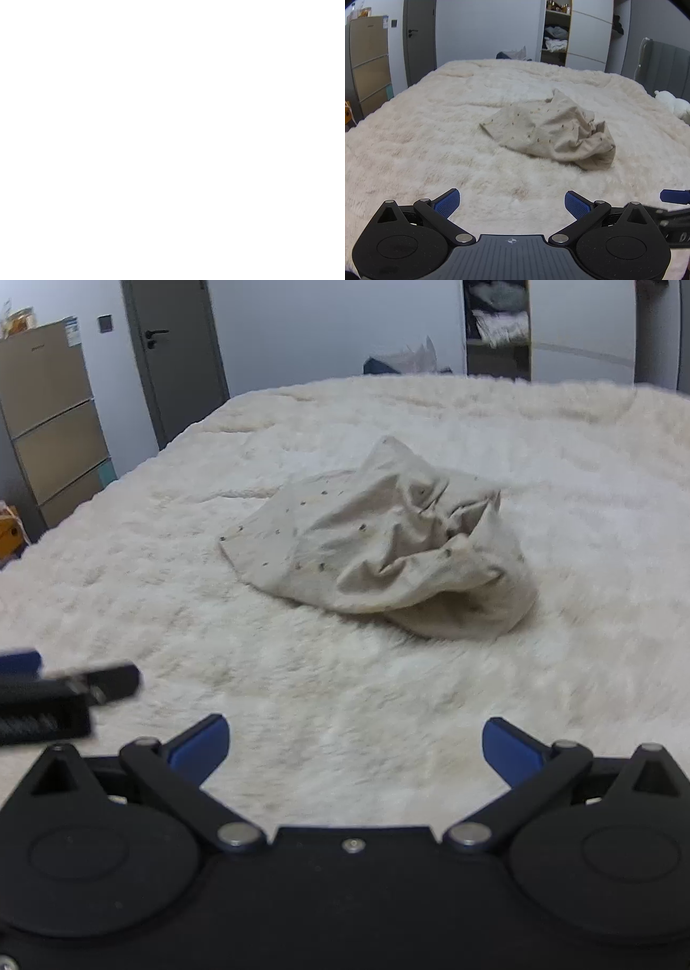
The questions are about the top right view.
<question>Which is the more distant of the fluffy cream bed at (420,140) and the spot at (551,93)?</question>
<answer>The spot at (551,93), by depth.</answer>
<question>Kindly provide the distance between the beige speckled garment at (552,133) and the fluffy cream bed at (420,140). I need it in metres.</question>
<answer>Close to 0.338 m.</answer>
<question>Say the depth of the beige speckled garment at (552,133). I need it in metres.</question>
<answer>Roughly 0.367 m.</answer>
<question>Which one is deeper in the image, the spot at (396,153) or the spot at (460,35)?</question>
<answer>I think the spot at (460,35).</answer>
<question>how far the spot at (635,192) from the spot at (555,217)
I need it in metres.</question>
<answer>They're about 0.243 m apart.</answer>
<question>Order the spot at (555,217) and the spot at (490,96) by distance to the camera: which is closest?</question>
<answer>the spot at (555,217)</answer>
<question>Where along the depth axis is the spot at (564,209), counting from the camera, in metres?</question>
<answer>Estimated at 0.276 m.</answer>
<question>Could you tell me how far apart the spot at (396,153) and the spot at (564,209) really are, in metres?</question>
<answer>Estimated: 0.412 m.</answer>
